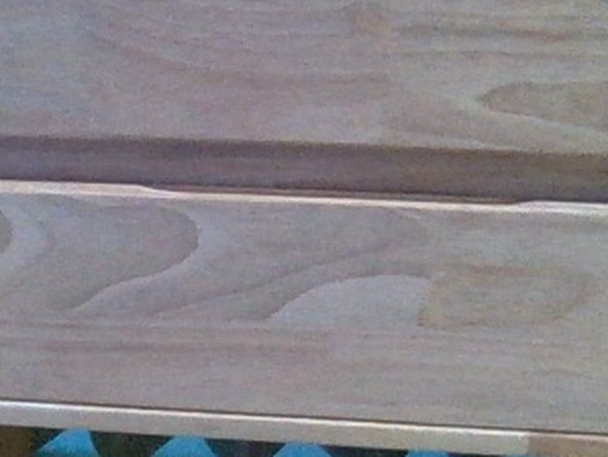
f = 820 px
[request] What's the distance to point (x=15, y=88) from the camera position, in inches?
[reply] 14.9 inches
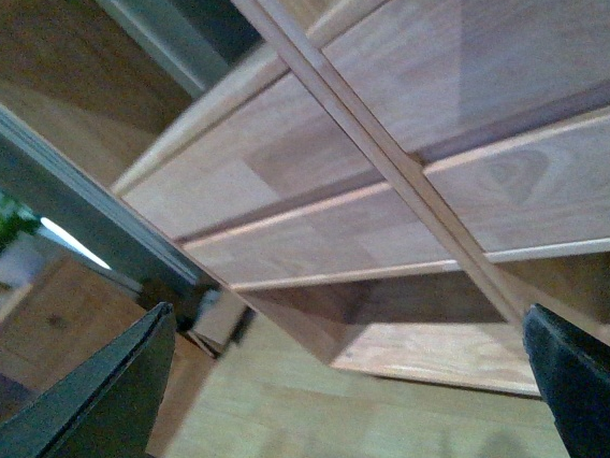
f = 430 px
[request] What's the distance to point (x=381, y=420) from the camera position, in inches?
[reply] 40.3 inches
